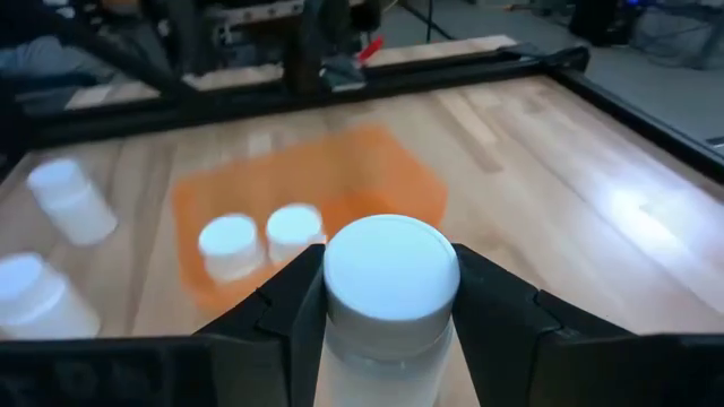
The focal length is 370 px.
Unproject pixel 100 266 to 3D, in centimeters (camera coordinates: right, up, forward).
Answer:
(-22.1, -5.6, 31.2)

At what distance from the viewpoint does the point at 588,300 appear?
268 millimetres

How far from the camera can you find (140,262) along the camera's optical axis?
1.029 feet

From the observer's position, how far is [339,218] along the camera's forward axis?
1.125ft

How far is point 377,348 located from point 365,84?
18.31 inches

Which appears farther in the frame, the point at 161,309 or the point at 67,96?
the point at 67,96

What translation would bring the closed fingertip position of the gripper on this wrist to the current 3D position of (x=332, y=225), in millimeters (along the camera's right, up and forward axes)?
(-35, -4, 227)

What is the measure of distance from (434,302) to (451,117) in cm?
42.6

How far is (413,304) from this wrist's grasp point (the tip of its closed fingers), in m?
0.02

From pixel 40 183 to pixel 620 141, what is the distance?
0.57 metres

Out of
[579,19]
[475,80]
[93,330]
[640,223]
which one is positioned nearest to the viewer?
[93,330]

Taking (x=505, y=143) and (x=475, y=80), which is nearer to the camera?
(x=505, y=143)

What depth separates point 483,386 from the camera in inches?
3.27

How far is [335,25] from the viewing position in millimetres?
290

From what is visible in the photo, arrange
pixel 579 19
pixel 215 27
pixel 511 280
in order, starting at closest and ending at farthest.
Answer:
pixel 511 280 → pixel 215 27 → pixel 579 19

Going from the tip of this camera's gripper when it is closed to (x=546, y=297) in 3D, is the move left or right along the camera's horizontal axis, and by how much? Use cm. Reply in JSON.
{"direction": "right", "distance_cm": 2.7}

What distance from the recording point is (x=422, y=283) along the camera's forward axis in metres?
0.09

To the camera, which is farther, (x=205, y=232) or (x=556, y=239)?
(x=556, y=239)

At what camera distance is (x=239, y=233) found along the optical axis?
0.777 feet

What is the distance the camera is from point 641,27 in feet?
9.43

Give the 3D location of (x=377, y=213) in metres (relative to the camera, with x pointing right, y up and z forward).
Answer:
(0.017, -0.011, 0.347)

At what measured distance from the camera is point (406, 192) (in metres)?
0.37

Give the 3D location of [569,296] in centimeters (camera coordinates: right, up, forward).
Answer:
(15.6, -7.1, 27.2)

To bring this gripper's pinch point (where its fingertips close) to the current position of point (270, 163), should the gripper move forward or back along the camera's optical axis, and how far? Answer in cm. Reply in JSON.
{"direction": "forward", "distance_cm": 21.0}

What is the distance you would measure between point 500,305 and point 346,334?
0.04 meters

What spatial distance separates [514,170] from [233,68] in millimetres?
488

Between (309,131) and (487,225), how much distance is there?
247 mm
